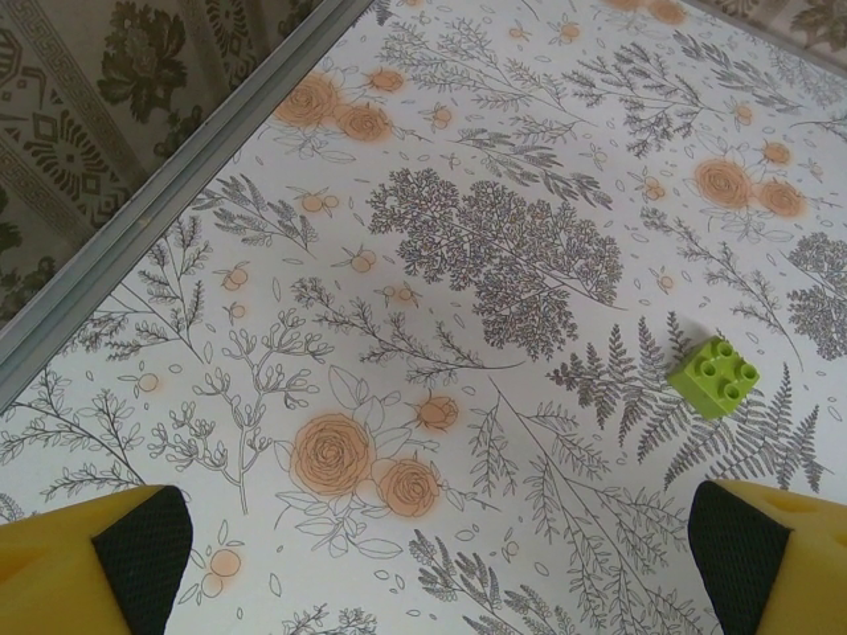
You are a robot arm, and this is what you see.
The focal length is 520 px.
Input: What about the little green lego brick, within 50 centimeters of the jaw tips? True or false?
Output: True.
